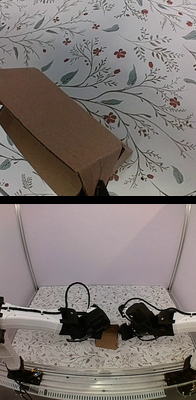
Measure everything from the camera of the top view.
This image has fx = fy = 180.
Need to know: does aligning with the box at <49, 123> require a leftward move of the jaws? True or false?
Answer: True
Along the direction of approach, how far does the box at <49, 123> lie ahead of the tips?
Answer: That'd be 2.4 centimetres.
